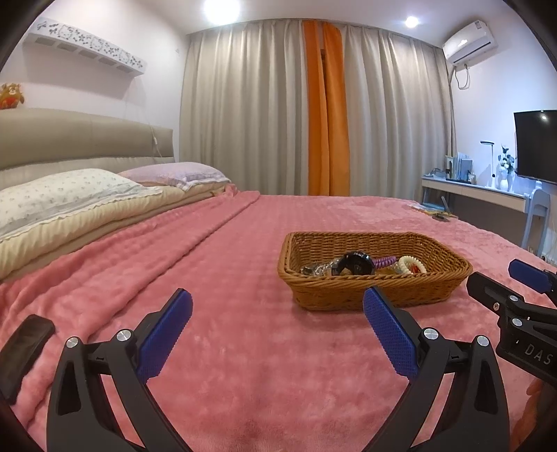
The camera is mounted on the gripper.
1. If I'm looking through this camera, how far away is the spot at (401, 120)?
179.7 cm.
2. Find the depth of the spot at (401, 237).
37.9 cm.
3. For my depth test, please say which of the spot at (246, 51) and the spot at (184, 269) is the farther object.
The spot at (246, 51).
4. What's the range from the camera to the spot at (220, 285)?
32.4 cm.
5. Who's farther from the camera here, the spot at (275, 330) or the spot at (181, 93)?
The spot at (181, 93).
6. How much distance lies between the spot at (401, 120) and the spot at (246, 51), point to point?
182.7 cm.
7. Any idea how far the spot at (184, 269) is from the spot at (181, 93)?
242.1 cm.
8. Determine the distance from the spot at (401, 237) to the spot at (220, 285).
34.9 cm.
